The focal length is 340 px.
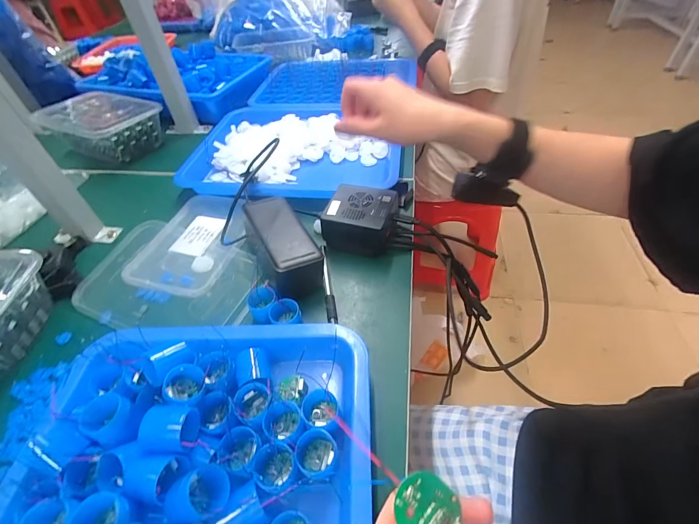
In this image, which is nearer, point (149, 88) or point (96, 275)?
point (96, 275)

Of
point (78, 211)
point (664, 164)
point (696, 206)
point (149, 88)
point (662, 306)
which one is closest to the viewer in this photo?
point (696, 206)

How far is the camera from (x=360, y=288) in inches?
14.92

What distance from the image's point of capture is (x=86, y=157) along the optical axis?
0.626m

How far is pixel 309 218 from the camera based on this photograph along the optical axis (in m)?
0.444

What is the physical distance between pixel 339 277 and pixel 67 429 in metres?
0.263

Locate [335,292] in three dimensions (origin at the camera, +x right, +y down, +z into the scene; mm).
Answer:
(-15, 33, 376)

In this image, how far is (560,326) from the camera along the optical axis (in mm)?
1155

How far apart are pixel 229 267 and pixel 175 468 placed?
213mm

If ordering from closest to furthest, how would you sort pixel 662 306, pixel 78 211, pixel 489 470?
1. pixel 489 470
2. pixel 78 211
3. pixel 662 306

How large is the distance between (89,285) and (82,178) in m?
0.291

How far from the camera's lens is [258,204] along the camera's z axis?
409mm

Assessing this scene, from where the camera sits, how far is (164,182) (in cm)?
57.5

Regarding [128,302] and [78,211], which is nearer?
[128,302]

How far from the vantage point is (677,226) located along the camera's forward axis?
0.253 m

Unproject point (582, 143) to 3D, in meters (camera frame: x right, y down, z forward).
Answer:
(0.222, -0.113, 0.324)

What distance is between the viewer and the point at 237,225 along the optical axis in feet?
1.470

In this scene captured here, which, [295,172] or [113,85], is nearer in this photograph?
[295,172]

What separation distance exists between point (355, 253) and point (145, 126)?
467mm

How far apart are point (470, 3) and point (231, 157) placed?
0.491 metres

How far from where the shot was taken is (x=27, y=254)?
361mm

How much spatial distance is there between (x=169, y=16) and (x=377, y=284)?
52.79 inches

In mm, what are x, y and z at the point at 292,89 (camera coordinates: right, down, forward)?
(-117, -356, 701)
